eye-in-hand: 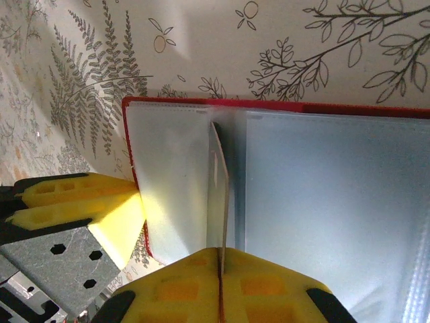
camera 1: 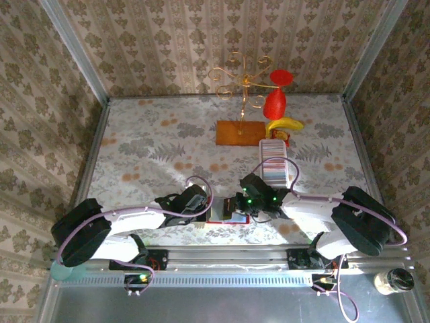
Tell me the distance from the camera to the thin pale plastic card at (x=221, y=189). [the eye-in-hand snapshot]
approx. 10.9 cm
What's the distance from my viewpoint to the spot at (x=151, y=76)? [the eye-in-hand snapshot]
approx. 13.6 cm
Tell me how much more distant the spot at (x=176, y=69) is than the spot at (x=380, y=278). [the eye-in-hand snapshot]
approx. 3.9 cm
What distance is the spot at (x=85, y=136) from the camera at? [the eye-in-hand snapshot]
approx. 20.3 cm
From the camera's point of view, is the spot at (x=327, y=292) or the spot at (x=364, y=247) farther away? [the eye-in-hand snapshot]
the spot at (x=364, y=247)
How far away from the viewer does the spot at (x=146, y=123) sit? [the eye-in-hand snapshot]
approx. 13.5 cm
